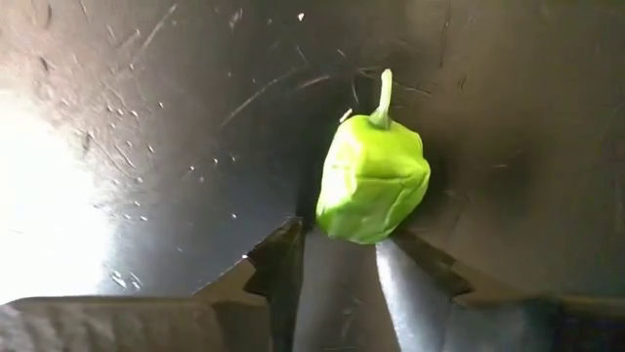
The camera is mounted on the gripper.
The horizontal offset in the image from the tool tip to the small toy pepper at (372, 183) is four millimetres to the right.
In the camera picture, the jaws need to travel toward the small toy pepper at (372, 183) by going up.
